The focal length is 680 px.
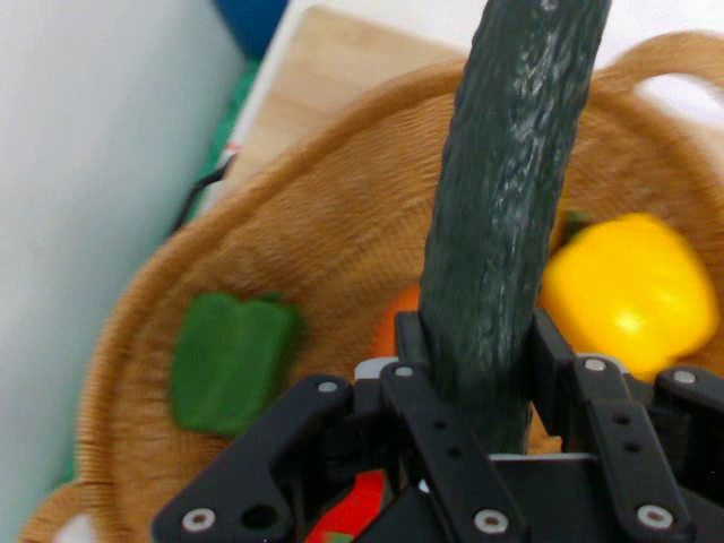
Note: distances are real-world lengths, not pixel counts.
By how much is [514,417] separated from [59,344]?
541 mm

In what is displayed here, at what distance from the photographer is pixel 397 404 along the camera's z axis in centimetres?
13.4

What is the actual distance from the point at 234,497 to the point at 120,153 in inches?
21.83

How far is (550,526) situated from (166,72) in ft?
2.025

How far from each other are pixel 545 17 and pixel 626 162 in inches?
9.73

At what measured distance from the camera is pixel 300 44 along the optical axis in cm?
47.0

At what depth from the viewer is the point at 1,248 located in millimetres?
530

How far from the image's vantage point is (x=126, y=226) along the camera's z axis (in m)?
0.656

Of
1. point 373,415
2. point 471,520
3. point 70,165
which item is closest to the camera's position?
point 471,520

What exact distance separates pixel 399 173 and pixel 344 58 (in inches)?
4.47

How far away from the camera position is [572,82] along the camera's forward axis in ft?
0.537

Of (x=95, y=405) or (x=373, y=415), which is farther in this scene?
(x=95, y=405)

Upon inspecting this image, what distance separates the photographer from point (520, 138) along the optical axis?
164 mm

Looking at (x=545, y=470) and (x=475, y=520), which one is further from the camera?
(x=545, y=470)

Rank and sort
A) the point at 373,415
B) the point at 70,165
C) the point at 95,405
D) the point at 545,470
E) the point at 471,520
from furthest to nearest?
1. the point at 70,165
2. the point at 95,405
3. the point at 373,415
4. the point at 545,470
5. the point at 471,520

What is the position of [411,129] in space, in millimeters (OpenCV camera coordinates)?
(27, -80, 386)

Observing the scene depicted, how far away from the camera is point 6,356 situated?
0.570m

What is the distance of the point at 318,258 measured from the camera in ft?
1.317

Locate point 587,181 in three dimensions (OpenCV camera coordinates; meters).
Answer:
(0.132, -0.052, 0.403)

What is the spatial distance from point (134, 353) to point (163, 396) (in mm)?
29

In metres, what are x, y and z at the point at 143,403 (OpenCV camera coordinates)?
(-0.121, 0.073, 0.378)

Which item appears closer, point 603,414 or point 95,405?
point 603,414

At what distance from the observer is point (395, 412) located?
0.133 m
